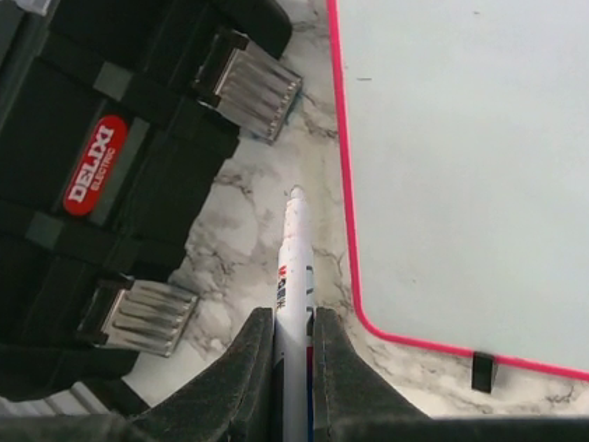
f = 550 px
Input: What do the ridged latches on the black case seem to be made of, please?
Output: They seem to be made of shiny, silvery metal.
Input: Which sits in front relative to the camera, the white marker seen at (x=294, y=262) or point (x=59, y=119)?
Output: white marker seen at (x=294, y=262)
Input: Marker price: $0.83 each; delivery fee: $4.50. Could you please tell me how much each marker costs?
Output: Each marker costs $0.83.
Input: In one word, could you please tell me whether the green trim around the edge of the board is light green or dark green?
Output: Pink
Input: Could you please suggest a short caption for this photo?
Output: Gripper holding a marker beside a whiteboard
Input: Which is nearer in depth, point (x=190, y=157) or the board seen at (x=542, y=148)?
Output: board seen at (x=542, y=148)
